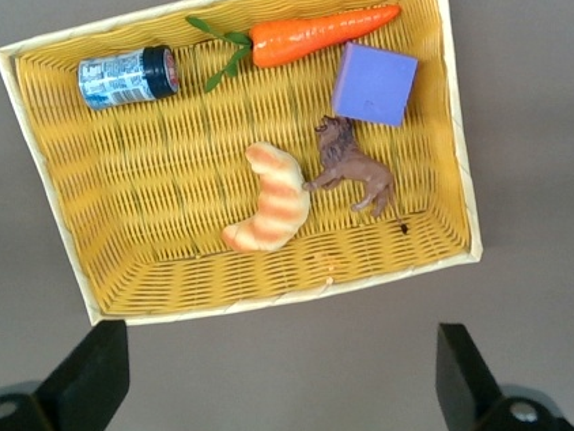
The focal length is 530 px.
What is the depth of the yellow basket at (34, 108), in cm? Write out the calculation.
True span ≈ 38.4 cm
Opposite edges: (48, 196), (458, 100)
Apparent span = sqrt((458 - 48)^2 + (196 - 100)^2) = 421 px
Depth = focal length * true span / apparent span = 530 * 38.4 / 421 = 48.3 cm
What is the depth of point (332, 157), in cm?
50.5
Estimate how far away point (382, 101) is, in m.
0.462
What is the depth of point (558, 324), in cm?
58.3
